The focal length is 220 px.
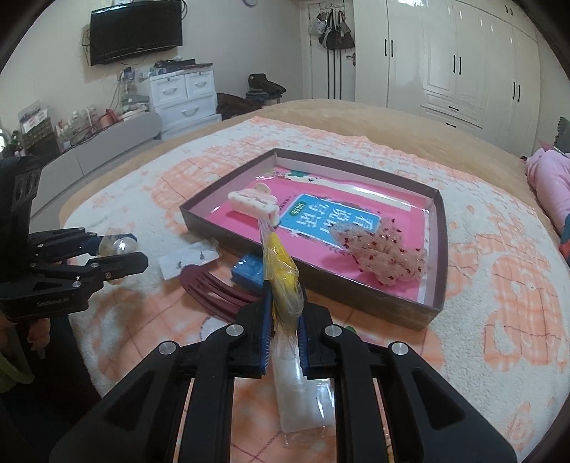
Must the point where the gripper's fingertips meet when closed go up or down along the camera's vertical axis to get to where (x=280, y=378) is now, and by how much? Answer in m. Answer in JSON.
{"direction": "down", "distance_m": 0.067}

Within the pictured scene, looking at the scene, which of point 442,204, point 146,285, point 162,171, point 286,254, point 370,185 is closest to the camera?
point 286,254

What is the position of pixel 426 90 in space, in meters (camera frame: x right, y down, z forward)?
(1.552, -1.544, 1.595)

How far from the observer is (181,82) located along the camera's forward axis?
1120 millimetres

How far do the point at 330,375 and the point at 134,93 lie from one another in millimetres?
1800

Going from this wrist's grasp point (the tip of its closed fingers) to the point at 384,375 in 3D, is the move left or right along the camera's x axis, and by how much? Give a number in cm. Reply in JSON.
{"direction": "right", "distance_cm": 3.6}

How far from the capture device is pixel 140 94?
104.0cm

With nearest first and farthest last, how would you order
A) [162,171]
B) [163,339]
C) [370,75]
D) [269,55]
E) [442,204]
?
1. [163,339]
2. [442,204]
3. [162,171]
4. [370,75]
5. [269,55]

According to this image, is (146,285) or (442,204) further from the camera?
(442,204)

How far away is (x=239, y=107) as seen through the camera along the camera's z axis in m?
1.520

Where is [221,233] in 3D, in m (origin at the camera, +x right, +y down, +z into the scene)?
(-0.065, -0.001, 0.224)

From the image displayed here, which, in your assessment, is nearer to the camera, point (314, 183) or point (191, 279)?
point (191, 279)

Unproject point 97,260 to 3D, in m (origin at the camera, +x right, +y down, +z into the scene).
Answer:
(-0.138, 0.020, 0.118)

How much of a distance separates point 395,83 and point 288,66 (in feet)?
4.859

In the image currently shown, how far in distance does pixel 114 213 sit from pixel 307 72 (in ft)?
11.203

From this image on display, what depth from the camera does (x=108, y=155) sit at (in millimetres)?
896

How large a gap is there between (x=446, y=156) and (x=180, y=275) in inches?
29.23

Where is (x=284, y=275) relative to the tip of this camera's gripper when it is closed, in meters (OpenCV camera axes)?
(0.000, -0.015, -0.018)

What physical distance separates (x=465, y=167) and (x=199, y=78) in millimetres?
1673

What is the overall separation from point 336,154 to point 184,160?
354mm

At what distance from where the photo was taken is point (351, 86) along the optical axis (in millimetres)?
2403

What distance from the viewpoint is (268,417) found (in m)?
0.110

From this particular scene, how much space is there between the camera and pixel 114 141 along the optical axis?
2.958ft

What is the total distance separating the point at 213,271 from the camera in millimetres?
218

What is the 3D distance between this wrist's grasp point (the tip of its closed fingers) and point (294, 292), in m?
0.028

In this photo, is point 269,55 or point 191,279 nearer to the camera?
point 191,279

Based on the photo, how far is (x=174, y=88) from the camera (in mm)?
1106
